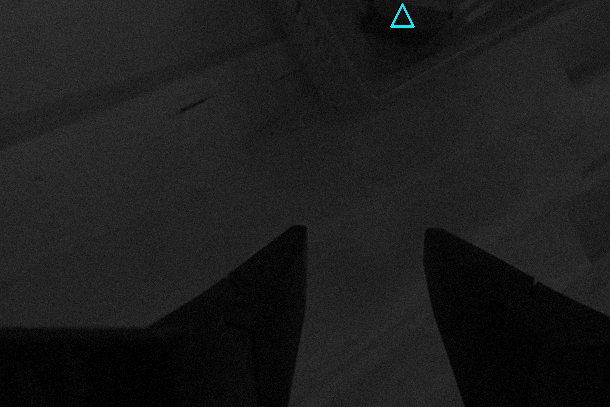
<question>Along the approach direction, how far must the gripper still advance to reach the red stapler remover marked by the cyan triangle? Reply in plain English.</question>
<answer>4.1 inches or so.</answer>
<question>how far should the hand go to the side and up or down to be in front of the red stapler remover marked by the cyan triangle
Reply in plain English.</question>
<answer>The move is 0.9 inches right and 2.5 inches up.</answer>
